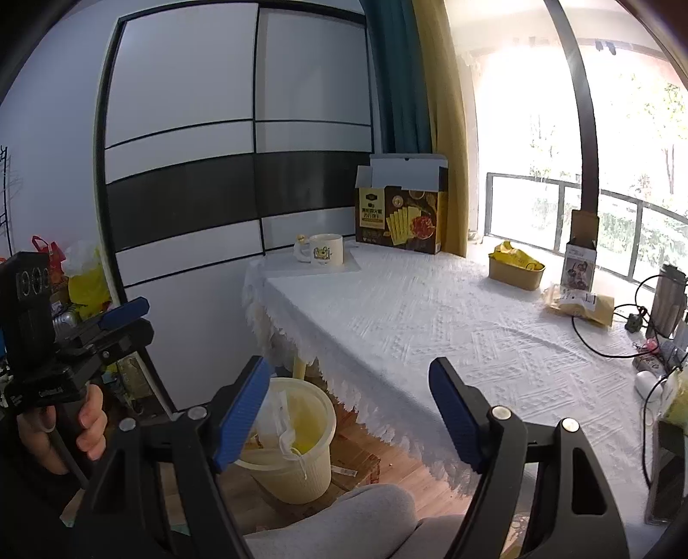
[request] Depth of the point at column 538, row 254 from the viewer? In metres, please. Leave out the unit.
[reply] 1.833
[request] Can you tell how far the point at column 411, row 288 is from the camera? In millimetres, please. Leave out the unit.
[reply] 603
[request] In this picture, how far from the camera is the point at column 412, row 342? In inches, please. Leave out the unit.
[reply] 16.0
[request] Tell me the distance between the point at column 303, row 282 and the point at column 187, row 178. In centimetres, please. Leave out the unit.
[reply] 54.7
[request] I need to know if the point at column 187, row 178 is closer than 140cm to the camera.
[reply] yes
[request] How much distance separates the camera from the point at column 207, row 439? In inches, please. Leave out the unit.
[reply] 2.6
